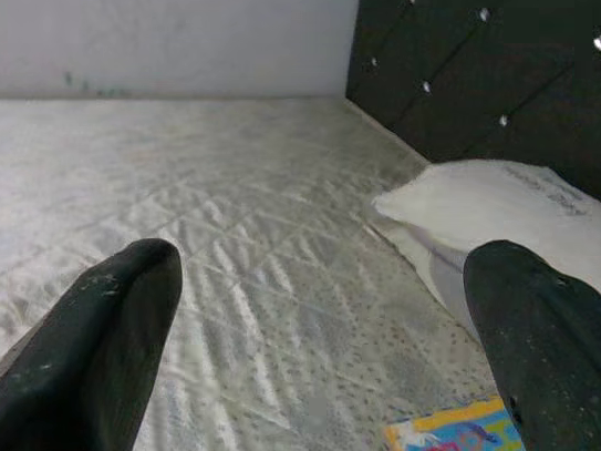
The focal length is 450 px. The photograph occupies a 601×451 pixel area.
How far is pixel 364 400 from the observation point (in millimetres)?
515

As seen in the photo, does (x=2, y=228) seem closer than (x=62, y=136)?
Yes

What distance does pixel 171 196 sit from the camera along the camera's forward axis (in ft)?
2.775

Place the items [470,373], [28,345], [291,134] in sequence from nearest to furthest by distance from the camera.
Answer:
[28,345] → [470,373] → [291,134]

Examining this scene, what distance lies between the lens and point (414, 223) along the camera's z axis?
0.699 m

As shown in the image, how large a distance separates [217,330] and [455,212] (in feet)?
1.253

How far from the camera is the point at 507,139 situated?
88.9 cm

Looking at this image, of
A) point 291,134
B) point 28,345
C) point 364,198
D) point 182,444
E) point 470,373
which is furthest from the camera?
point 291,134

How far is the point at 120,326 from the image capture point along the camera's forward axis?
0.229 ft

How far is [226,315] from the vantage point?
23.80 inches

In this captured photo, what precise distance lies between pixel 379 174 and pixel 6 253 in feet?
2.410

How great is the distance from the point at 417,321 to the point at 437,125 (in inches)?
23.18

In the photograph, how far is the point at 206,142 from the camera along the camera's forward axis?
1.071m

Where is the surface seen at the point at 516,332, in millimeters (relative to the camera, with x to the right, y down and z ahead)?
(40, 20, 82)

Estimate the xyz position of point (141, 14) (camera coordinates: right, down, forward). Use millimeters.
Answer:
(-420, -553, 1184)

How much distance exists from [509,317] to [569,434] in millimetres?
22

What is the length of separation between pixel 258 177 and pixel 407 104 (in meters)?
0.475

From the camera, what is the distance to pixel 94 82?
48.37 inches

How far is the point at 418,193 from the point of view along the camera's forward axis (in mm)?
738

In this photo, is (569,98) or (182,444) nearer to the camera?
(182,444)

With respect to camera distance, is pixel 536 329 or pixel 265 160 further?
pixel 265 160

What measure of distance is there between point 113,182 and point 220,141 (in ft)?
0.985

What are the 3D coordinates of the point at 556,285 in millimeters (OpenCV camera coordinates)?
(44, 10, 77)
